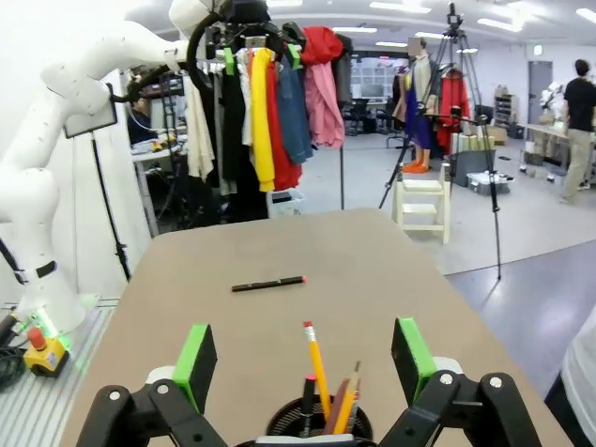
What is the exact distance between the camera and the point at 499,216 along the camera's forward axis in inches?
116.73

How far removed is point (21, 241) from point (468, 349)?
0.857 meters

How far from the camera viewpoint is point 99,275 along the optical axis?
1735mm

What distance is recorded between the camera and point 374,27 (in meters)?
5.167

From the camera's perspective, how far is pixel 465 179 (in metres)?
3.730

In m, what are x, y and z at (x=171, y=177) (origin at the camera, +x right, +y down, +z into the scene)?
(-1.388, -0.515, 3.560)

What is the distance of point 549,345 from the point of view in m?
1.421

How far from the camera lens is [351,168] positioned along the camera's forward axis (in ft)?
15.109

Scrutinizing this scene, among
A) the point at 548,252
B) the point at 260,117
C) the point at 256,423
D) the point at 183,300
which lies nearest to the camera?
the point at 256,423

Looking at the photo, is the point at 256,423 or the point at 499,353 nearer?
the point at 256,423

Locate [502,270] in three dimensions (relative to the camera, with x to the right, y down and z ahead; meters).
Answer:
(1.467, 0.331, 2.132)

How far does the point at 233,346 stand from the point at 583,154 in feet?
15.094

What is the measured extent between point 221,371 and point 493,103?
720.5cm

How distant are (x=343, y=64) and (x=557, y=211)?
2.957 m

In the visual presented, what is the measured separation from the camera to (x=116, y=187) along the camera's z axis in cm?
179.7

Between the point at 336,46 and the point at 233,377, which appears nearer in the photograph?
the point at 233,377

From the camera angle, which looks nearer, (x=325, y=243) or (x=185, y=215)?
(x=325, y=243)

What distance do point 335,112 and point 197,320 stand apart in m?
1.575

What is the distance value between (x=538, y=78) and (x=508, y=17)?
183.7cm

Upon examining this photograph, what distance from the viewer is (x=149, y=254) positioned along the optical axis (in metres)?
0.739

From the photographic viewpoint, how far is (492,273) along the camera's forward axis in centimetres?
211.9

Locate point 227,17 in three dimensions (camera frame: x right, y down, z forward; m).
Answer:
(-0.108, -0.319, 0.455)

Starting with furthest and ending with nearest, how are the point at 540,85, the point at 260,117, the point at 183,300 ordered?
1. the point at 540,85
2. the point at 260,117
3. the point at 183,300
